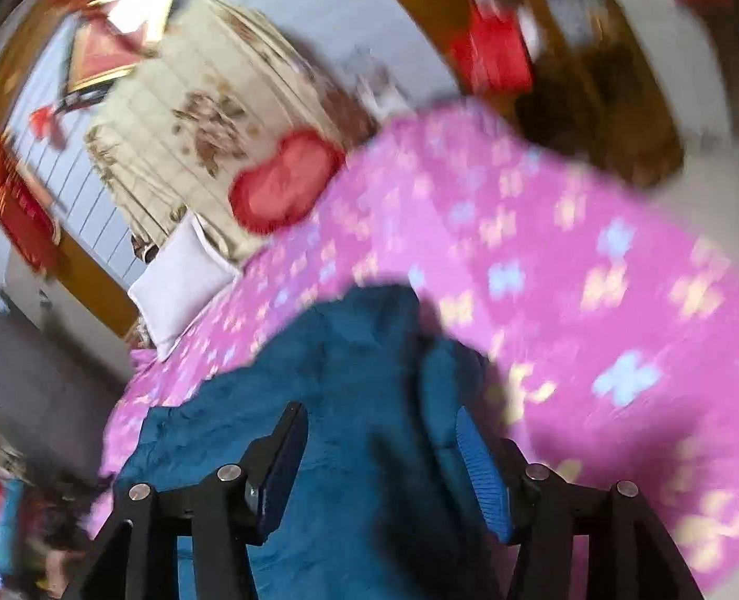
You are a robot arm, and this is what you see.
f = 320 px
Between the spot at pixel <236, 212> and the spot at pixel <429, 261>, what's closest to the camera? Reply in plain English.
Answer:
Measured from the camera, the closer of the spot at pixel <236, 212> and the spot at pixel <429, 261> is the spot at pixel <429, 261>.
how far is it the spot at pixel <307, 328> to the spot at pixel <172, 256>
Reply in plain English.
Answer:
The Euclidean distance from the spot at pixel <307, 328> to the spot at pixel <172, 256> measures 0.953 meters.
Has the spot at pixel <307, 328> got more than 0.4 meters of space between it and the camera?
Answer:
No.
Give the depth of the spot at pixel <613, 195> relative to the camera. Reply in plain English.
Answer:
The z-distance from the camera to the spot at pixel <613, 195> is 0.259 meters.
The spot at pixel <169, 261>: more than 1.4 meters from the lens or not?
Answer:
No.
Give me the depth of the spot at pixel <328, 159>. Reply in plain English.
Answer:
The spot at pixel <328, 159> appears at a camera distance of 1.010 meters.
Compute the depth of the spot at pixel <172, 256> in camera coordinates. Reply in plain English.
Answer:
Along the camera's viewing axis, the spot at pixel <172, 256> is 0.981 meters out.
